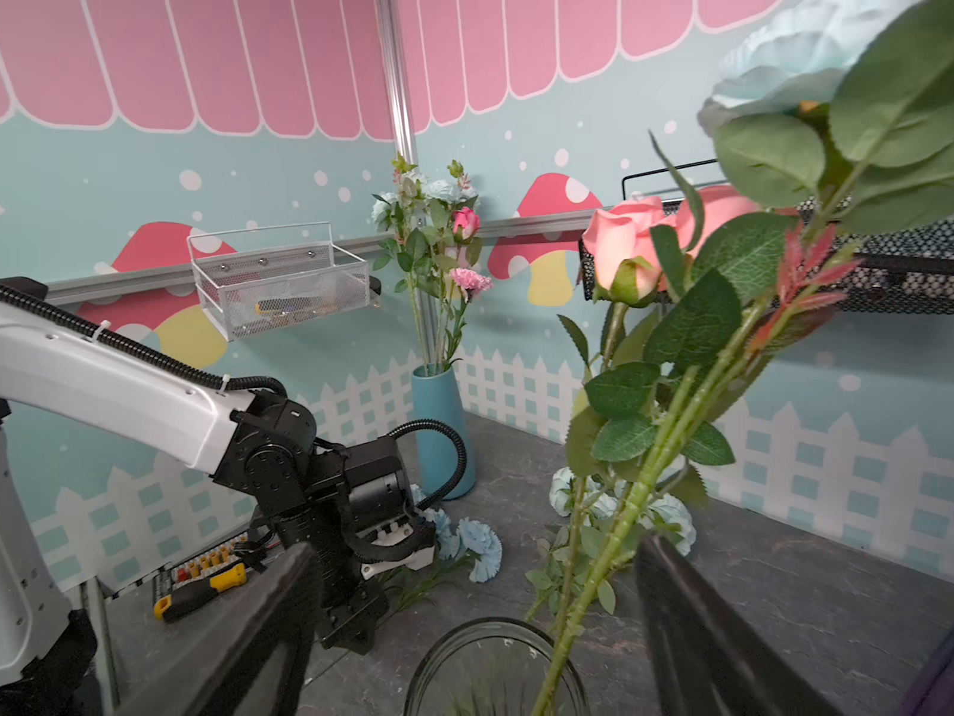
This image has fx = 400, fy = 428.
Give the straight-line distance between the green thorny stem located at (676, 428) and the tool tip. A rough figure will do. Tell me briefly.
Something like 5in.
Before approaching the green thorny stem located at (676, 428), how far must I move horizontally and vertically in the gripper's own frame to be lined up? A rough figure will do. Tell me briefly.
Move 4in right and 1in down.
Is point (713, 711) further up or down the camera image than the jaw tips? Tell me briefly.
In the camera image, point (713, 711) appears further down.
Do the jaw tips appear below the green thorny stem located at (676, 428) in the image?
Yes.
